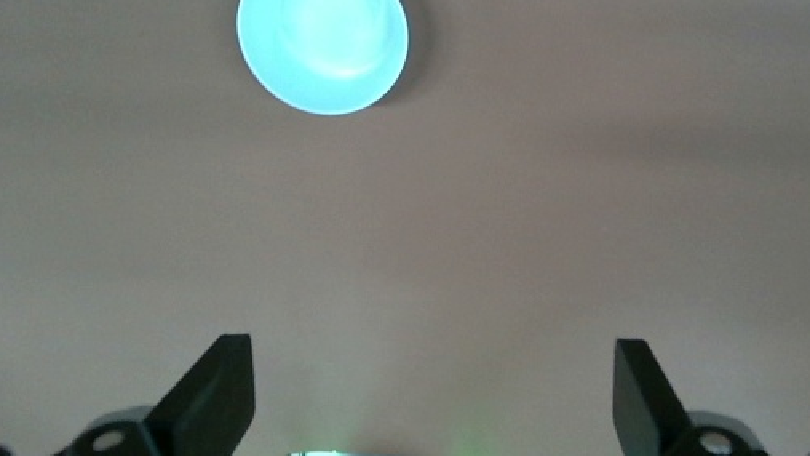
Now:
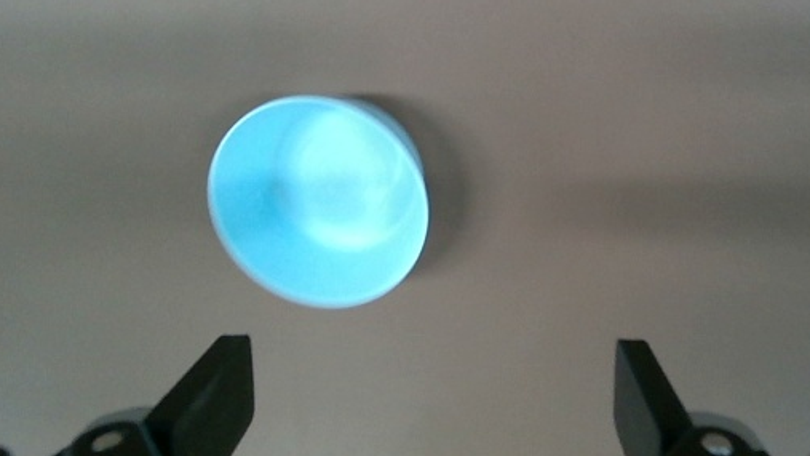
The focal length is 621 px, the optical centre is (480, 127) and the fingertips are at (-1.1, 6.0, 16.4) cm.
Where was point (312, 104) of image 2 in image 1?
out of view
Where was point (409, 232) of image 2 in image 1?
[385, 68]
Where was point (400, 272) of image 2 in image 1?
[375, 96]
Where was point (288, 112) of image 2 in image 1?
out of view
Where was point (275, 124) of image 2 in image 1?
out of view
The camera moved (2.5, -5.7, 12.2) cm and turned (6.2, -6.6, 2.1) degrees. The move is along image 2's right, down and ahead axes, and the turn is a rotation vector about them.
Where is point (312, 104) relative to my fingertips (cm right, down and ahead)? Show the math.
Same point in image 1: out of view, so can't triangulate
Depth by eye ≈ 32.0 cm
Right of the camera = (x - centre x) · depth / focal length = (312 - 480) · 32.0 / 621 = -8.7 cm
Down from the camera = (y - centre y) · depth / focal length = (104 - 127) · 32.0 / 621 = -1.2 cm
From the fingertips = (right, down, depth) - fingertips = (-8.7, -1.2, 32.0) - (-1.1, 6.0, 16.4) = (-7.6, -7.2, 15.6) cm
Between the fingers? no
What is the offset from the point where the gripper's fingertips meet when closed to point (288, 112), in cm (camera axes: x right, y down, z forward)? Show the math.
Same point in image 1: out of view, so can't triangulate
Depth by eye ≈ 33.8 cm
Right of the camera = (x - centre x) · depth / focal length = (288 - 480) · 33.8 / 621 = -10.5 cm
Down from the camera = (y - centre y) · depth / focal length = (112 - 127) · 33.8 / 621 = -0.8 cm
From the fingertips = (right, down, depth) - fingertips = (-10.5, -0.8, 33.8) - (-1.1, 6.0, 16.4) = (-9.4, -6.8, 17.4) cm
Between the fingers? no
